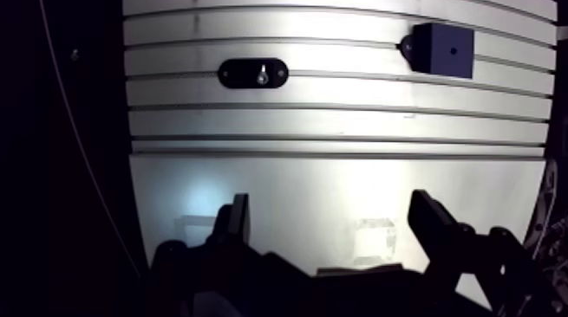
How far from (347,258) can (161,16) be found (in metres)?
0.52

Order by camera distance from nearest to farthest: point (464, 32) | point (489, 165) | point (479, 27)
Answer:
point (464, 32), point (479, 27), point (489, 165)

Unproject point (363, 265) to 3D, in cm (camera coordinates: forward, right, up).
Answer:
(58.4, 14.9, -19.8)

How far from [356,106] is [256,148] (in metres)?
0.17

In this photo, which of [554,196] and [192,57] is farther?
[554,196]

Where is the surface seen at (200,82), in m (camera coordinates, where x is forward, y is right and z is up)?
(0.491, -0.127, 0.117)

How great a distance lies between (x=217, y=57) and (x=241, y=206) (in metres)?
0.38

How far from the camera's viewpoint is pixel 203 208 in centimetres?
54.1

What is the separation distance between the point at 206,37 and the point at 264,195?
26.5 centimetres

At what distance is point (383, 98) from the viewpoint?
50.3 centimetres

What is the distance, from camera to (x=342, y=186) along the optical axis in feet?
1.76

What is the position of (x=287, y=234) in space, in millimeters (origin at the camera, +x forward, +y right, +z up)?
(561, 6, -130)

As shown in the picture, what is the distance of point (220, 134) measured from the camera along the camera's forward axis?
0.52 m

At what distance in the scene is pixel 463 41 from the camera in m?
0.41

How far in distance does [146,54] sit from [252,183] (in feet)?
0.88

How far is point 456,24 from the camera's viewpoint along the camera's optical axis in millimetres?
468

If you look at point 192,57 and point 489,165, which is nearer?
point 192,57

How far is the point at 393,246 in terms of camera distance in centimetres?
57.4

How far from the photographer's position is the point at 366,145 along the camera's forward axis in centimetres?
52.7

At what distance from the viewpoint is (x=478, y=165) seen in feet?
1.74

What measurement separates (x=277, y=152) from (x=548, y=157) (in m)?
0.57

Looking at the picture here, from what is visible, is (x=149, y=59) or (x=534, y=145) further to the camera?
(x=534, y=145)

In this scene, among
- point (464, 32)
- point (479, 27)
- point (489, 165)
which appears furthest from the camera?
point (489, 165)
